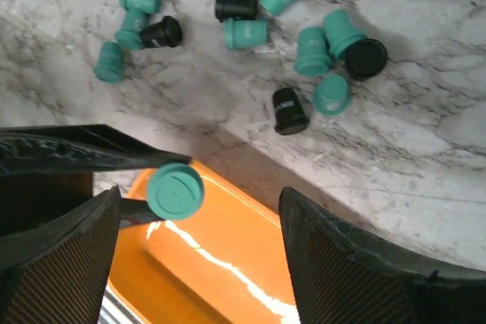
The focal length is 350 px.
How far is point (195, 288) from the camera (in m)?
0.391
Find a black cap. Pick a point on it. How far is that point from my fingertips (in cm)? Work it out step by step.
Where the fingertips would meet: at (191, 198), depth ≈ 14.9 cm
Black cap: at (365, 56), depth ≈ 31.0 cm
Forward = object depth - fingertip depth = 31.0 - 14.9 = 16.1 cm
Right of the fingertips ≈ 15.0 cm
Down from the fingertips ≈ -10.7 cm
Distance = √(forward² + right² + down²) = √(16.1² + 15.0² + (-10.7)²) = 24.5 cm
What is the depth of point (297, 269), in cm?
11.9
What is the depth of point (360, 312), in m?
0.070
